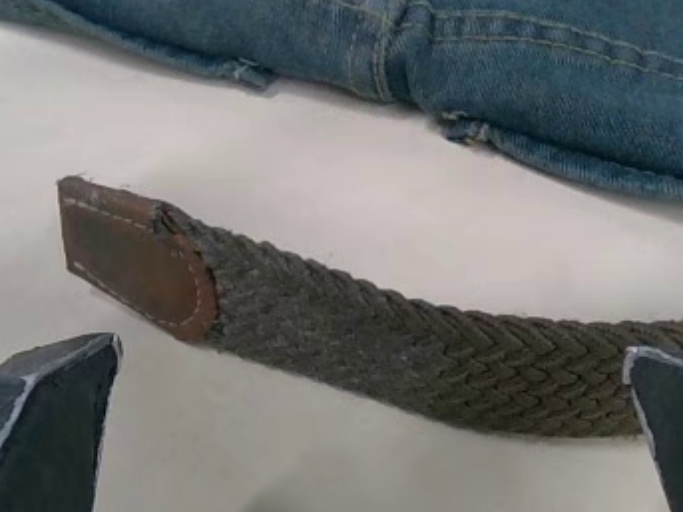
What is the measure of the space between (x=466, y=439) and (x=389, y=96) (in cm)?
11.3

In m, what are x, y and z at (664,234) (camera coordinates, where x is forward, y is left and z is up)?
(0.176, -0.073, 0.005)

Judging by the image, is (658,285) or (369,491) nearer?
(369,491)

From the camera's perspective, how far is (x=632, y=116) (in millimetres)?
191

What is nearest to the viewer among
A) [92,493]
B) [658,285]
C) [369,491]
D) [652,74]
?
[92,493]

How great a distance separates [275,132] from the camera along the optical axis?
21.1cm

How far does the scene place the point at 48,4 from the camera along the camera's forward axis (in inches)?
10.22

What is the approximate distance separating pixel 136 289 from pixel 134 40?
0.12 metres

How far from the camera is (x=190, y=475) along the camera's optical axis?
0.435 ft

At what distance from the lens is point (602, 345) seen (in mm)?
130

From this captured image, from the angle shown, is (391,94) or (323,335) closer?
(323,335)

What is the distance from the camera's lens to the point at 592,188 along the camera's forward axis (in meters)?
0.19

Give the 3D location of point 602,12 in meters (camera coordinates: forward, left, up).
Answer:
(0.226, -0.075, 0.070)

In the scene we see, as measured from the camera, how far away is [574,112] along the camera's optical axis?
0.640 feet

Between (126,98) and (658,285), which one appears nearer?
(658,285)

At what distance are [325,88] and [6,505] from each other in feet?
0.59

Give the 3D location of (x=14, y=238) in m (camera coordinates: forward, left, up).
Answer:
(0.184, 0.077, 0.004)

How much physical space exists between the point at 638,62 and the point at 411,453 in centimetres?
13.1

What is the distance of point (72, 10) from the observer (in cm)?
26.3

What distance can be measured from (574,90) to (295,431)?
0.12 metres

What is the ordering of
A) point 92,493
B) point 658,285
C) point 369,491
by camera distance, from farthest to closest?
1. point 658,285
2. point 369,491
3. point 92,493

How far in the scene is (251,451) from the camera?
13.6cm

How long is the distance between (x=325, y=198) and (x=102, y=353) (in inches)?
3.90
